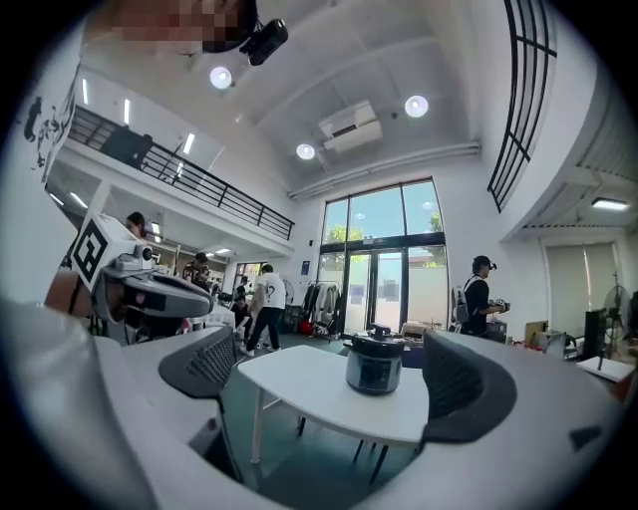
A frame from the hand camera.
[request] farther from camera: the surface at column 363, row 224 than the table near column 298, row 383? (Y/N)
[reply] Y
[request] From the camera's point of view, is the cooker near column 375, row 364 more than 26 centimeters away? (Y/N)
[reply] Y
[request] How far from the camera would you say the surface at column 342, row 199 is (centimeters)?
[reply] The camera is 605.5 centimeters from the surface at column 342, row 199.
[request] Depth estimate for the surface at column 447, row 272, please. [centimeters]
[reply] Approximately 330.7 centimeters.
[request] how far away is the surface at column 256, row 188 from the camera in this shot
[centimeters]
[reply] Estimated at 534.6 centimeters.
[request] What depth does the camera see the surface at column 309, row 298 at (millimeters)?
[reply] That's 4885 millimeters.
